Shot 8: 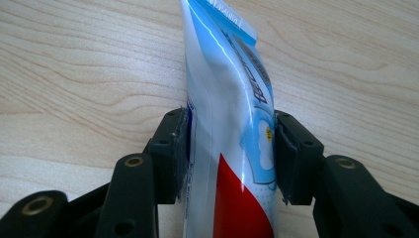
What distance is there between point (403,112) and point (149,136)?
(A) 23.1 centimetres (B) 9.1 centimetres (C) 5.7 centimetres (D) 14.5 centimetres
(D) 14.5 centimetres
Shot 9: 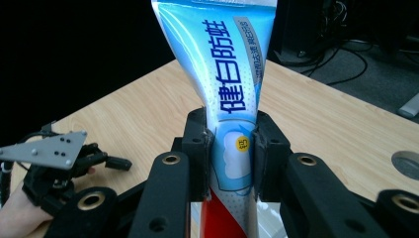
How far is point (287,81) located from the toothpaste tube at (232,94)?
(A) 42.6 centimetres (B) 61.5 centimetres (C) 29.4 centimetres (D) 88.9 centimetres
(A) 42.6 centimetres
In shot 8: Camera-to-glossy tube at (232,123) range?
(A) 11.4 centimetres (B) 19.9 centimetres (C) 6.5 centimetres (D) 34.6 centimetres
(C) 6.5 centimetres
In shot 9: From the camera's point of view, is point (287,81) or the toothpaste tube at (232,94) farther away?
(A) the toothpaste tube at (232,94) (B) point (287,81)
(B) point (287,81)
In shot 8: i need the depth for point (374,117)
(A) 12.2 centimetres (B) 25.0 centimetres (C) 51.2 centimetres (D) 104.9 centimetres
(A) 12.2 centimetres
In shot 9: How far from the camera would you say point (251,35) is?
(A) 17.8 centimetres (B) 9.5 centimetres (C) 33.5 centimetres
(B) 9.5 centimetres
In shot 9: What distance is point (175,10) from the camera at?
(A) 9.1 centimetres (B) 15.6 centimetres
(A) 9.1 centimetres
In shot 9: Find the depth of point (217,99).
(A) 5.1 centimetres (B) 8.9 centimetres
(B) 8.9 centimetres
